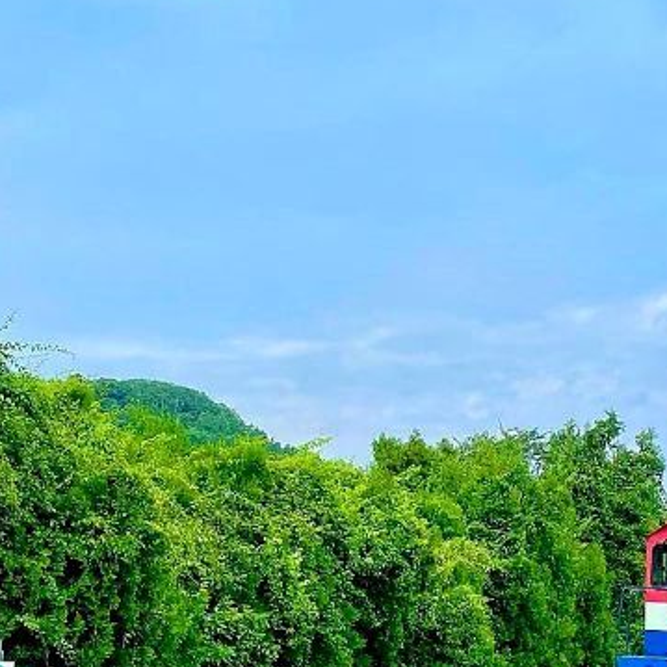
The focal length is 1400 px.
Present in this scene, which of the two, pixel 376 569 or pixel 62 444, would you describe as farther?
pixel 376 569

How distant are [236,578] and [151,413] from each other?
553cm

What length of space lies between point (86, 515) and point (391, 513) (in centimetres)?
599

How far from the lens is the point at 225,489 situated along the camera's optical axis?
16.7m

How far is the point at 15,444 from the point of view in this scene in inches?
515

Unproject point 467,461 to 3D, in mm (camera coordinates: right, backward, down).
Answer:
(2448, -25391, 2351)

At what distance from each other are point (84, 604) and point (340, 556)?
4.92 meters

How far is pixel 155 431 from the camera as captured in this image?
19.3 metres

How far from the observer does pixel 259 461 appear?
17.4m

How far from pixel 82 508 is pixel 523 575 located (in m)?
11.1

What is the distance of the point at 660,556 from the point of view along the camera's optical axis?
17898mm

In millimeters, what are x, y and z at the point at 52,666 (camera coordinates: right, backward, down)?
(-2630, -13062, 3122)

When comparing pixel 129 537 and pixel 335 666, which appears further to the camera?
pixel 335 666

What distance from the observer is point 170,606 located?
1360 centimetres

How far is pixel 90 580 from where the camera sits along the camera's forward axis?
512 inches

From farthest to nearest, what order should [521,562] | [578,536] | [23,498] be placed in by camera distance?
[578,536]
[521,562]
[23,498]

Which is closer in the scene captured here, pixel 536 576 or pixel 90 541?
pixel 90 541

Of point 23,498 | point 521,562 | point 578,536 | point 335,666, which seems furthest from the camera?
point 578,536

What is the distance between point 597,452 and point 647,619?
1428cm

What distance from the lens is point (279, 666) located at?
1606 centimetres

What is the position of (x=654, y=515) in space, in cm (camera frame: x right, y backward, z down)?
(730, -3118, 413)

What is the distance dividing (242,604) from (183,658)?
1554mm

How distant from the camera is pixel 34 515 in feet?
41.8
